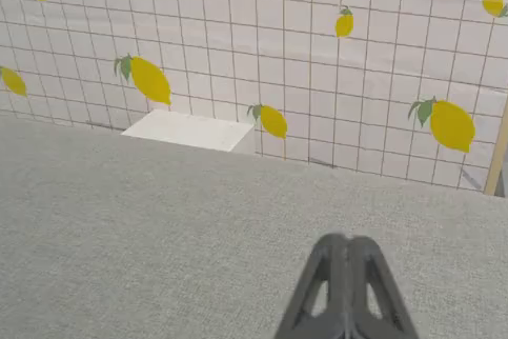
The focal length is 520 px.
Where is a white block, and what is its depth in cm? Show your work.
Location: (231, 131)
Edges: (138, 122), (255, 140)
Size in pixels = √((255 − 138)² + (140 − 122)²) = 118 px
Actual size ≈ 23.9 cm
Distance from the camera = focal length × actual size / size in pixels = 520 × 23.9 / 118 = 105.3 cm
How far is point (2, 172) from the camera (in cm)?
41.8
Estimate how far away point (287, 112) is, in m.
1.00
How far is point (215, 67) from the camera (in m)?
0.99
